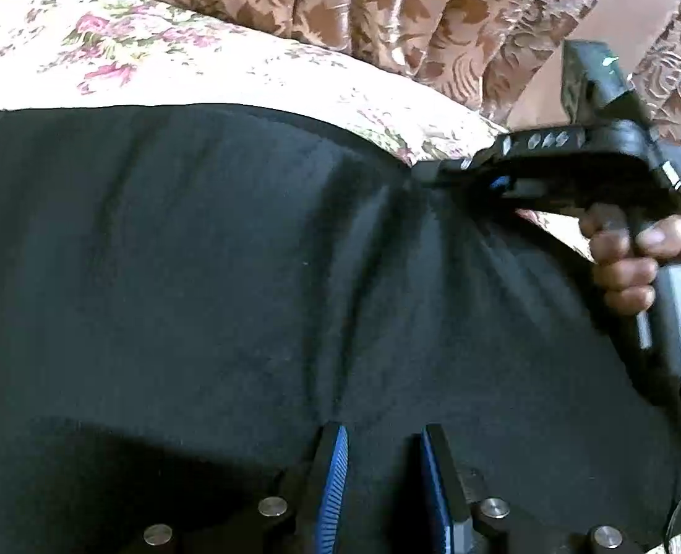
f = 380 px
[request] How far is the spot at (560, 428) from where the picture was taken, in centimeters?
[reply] 13.4 cm
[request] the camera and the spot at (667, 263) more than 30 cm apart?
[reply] no
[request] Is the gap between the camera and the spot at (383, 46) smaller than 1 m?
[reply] yes
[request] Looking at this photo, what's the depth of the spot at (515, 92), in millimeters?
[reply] 471 mm
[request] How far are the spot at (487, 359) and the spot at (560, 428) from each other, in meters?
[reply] 0.047 m
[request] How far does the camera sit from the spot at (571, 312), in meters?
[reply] 0.177 m
